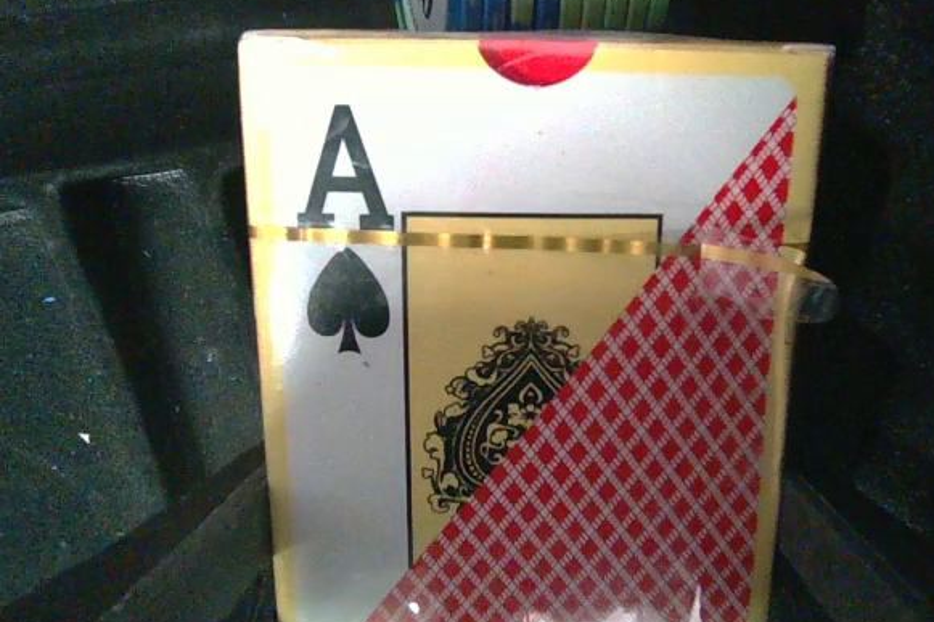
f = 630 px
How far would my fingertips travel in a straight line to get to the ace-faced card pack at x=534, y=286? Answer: About 3.8 cm from the ace-faced card pack at x=534, y=286.
